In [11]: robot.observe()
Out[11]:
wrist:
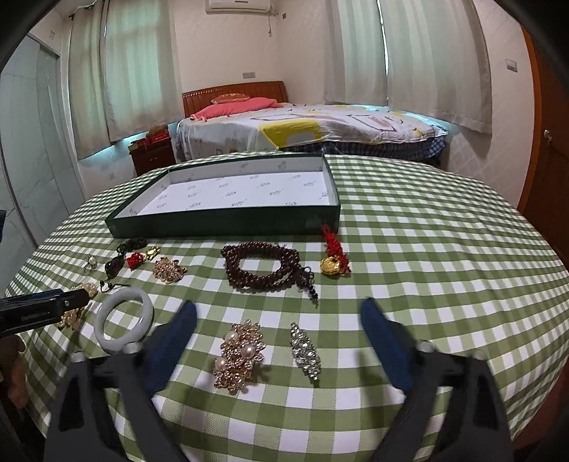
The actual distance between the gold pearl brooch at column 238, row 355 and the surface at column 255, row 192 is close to 26.2 centimetres.
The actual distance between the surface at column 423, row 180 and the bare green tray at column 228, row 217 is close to 37.8 centimetres.
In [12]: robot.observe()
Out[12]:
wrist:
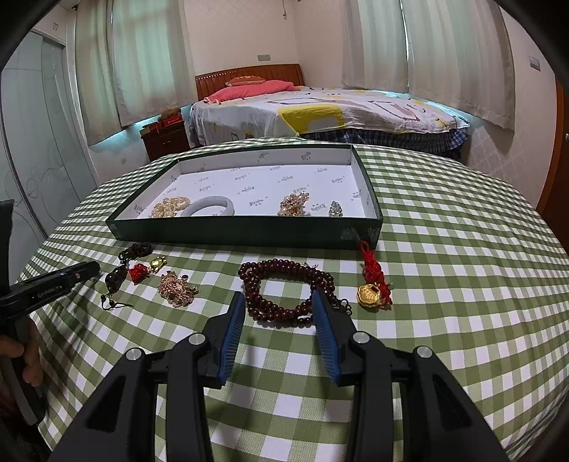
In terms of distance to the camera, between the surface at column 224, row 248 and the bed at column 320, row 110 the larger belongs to the bed at column 320, row 110.
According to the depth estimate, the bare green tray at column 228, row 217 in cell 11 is 22.7 centimetres from the camera.
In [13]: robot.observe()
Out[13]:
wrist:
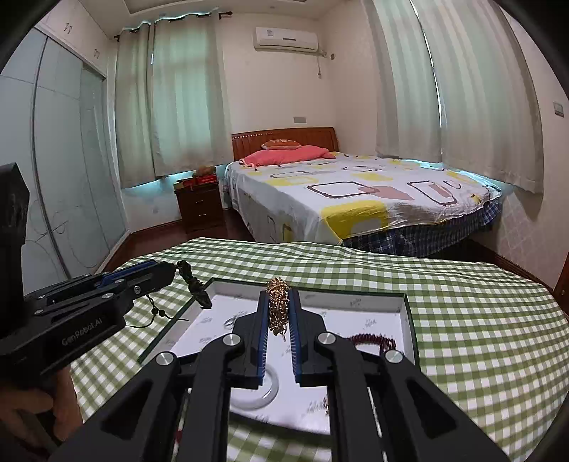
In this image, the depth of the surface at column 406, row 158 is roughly 156.2 centimetres.
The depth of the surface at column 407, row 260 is 44.3 centimetres.
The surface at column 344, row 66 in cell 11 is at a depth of 145.3 centimetres.
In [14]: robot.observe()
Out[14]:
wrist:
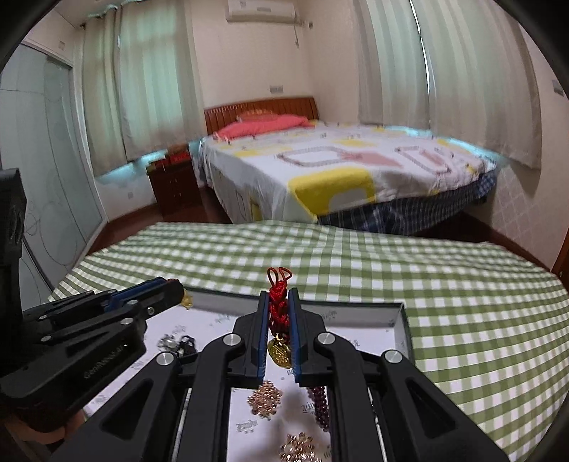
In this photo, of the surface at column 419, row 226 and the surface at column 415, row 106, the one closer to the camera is the surface at column 419, row 226.
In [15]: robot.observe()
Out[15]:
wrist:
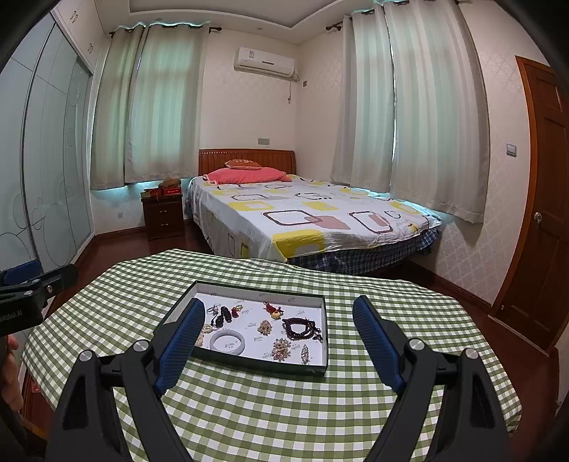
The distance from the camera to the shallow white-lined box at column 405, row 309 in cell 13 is 25.8 centimetres.
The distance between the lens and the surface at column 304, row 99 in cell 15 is 256.6 centimetres.
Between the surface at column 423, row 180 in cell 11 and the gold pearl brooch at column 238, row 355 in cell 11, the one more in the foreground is the gold pearl brooch at column 238, row 355 in cell 11.
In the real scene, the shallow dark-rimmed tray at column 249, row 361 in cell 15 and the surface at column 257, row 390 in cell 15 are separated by 5.4 centimetres, point to point.
